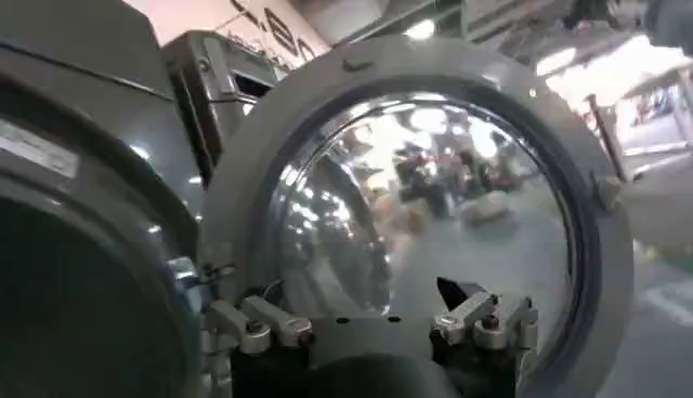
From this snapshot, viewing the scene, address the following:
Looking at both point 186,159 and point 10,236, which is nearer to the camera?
point 10,236

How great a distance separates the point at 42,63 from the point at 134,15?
0.194 meters

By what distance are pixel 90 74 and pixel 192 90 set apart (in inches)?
7.97

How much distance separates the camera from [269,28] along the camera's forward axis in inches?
128.28

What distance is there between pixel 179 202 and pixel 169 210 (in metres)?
0.013

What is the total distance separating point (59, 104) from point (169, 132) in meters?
0.134

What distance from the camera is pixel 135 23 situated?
478mm

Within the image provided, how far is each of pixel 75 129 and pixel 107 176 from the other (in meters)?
0.052

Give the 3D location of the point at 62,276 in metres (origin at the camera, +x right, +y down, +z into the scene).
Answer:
(-0.255, 0.065, 0.317)

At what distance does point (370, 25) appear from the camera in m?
6.052

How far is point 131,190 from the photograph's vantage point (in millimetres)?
377

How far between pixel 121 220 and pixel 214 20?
8.026 ft

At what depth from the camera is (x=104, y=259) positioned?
334 mm

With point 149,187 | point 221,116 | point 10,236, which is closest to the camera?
point 10,236

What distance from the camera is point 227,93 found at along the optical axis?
0.605m

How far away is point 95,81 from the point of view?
1.251 feet

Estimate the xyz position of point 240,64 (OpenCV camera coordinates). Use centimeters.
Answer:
(-20.7, -27.1, 69.2)

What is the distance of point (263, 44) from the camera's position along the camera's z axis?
10.099ft

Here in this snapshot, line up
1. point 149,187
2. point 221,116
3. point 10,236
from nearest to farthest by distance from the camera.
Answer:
1. point 10,236
2. point 149,187
3. point 221,116

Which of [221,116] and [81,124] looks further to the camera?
[221,116]

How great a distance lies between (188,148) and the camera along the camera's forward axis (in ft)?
1.588

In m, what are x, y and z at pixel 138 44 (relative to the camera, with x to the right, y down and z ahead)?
(-0.275, -0.208, 0.465)
